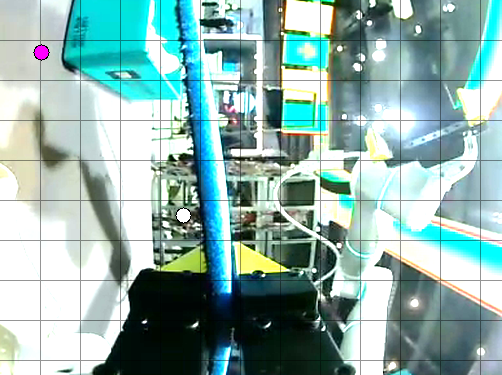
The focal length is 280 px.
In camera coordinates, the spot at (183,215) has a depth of 258 cm.
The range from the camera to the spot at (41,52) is 25 cm.
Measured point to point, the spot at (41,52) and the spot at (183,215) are 241 cm apart.
